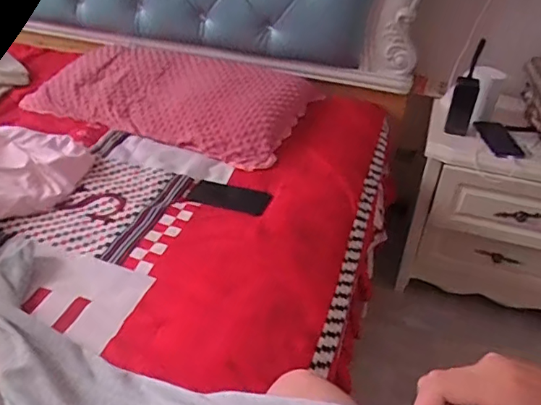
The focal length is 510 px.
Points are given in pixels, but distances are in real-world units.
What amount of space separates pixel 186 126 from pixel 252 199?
0.276 metres

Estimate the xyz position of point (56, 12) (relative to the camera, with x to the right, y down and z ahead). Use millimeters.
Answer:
(-649, -576, 1562)

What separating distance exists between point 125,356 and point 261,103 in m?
0.698

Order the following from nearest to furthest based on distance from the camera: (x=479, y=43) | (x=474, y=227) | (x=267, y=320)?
1. (x=267, y=320)
2. (x=479, y=43)
3. (x=474, y=227)

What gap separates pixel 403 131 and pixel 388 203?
208mm

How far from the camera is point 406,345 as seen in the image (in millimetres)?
1427

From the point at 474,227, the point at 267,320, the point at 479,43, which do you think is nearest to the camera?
the point at 267,320

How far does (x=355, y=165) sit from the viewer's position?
117.7 centimetres

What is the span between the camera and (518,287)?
4.340ft

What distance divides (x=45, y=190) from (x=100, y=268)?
0.908ft

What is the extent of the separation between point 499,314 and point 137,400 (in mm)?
1077

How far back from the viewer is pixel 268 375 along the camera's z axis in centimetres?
74.6

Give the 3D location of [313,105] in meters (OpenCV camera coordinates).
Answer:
(0.109, -0.247, 1.308)

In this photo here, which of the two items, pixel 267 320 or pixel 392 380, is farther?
pixel 392 380

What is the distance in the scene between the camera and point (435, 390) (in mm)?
353

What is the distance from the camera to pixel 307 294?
2.898ft

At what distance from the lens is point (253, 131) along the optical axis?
118.3cm

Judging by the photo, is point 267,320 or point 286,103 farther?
point 286,103

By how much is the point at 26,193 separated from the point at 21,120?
0.351m

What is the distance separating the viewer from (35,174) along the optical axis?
1059 millimetres

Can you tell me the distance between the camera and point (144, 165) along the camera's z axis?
1163 millimetres

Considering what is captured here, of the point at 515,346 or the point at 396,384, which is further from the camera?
the point at 515,346

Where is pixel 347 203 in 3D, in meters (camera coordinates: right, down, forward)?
(0.159, 0.002, 1.061)
